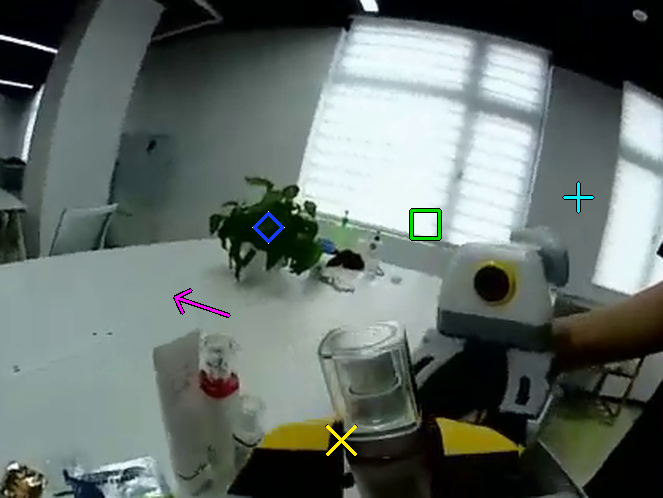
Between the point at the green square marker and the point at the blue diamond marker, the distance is 5.6 feet.
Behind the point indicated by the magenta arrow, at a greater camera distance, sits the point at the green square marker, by 5.4 feet.
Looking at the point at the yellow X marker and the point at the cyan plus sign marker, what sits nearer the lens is the point at the yellow X marker.
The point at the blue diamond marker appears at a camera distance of 3.3 feet.
